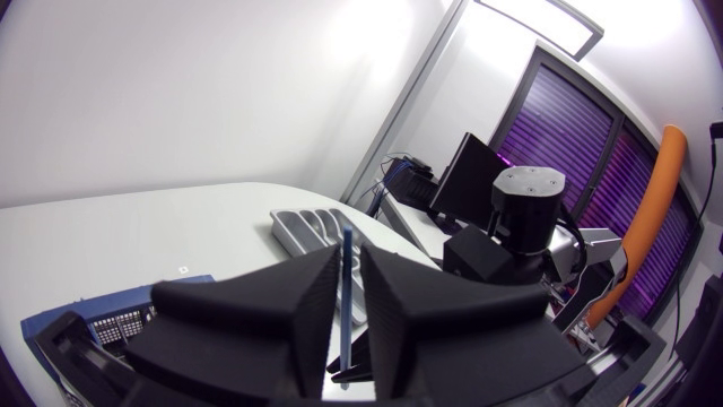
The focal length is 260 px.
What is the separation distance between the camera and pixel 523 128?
1.932m

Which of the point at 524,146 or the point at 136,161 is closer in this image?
the point at 136,161

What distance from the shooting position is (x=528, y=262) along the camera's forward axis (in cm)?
16.9

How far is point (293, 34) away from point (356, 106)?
1.841 ft

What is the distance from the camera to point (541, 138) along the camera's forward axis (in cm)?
187.1

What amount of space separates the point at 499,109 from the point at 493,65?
41.4 cm

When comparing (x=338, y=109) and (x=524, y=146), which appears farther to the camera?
(x=524, y=146)

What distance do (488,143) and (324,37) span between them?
181.7 cm

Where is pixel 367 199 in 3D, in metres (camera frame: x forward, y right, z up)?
(1.655, 0.109, -0.097)

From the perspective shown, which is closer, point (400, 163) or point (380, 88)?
point (380, 88)

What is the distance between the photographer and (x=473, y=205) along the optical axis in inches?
53.90

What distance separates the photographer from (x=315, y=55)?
0.759 m

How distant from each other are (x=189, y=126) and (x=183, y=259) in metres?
0.333

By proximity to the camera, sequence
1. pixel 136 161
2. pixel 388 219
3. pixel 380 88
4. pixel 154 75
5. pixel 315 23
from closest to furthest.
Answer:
1. pixel 154 75
2. pixel 136 161
3. pixel 315 23
4. pixel 380 88
5. pixel 388 219

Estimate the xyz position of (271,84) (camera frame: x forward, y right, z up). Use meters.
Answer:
(0.694, -0.235, 0.297)

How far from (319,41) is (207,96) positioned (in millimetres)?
398

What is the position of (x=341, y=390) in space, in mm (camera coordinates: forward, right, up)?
(332, -15, -351)

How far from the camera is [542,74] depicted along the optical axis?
174.0 centimetres

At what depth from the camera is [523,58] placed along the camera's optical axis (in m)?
1.711

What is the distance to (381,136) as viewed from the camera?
3.292 feet

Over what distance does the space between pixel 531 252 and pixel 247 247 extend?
1.825ft

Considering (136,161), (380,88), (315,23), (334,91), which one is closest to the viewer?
(136,161)

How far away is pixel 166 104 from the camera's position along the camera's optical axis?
45.5cm
